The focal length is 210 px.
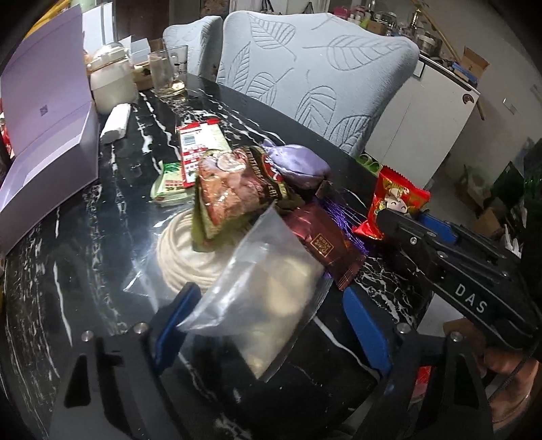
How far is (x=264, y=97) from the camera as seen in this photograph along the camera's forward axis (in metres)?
0.37

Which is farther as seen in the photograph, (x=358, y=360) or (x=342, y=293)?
(x=342, y=293)

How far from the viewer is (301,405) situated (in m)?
0.10

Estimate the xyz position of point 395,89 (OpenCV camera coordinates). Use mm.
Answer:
(176, -194, 202)

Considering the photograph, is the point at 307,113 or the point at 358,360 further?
the point at 307,113

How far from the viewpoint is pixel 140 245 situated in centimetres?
14.9

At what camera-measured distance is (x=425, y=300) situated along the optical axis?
0.14m

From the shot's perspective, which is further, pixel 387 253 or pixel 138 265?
pixel 387 253

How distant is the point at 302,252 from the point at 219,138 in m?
0.17

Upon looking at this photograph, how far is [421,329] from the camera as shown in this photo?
0.13 meters

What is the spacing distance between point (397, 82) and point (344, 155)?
0.469 ft

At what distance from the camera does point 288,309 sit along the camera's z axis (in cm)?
11.0

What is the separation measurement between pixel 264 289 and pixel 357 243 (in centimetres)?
10.4

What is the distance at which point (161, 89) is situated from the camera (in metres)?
0.32

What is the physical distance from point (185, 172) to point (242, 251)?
0.12 meters

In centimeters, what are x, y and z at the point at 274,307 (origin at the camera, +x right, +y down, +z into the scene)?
(0.3, 4.2, 10.6)

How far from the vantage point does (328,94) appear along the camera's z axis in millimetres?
280

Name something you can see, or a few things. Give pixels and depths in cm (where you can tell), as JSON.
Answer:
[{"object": "red-and-white packet", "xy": [200, 142], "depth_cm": 21.1}, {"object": "brown snack bag", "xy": [234, 183], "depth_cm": 12.5}, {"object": "dark red chocolate packet", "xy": [322, 244], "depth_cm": 14.8}, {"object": "glass mug", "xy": [169, 71]}, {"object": "rolled white cloth", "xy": [117, 124], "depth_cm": 23.4}, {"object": "open lilac box", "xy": [51, 135]}]
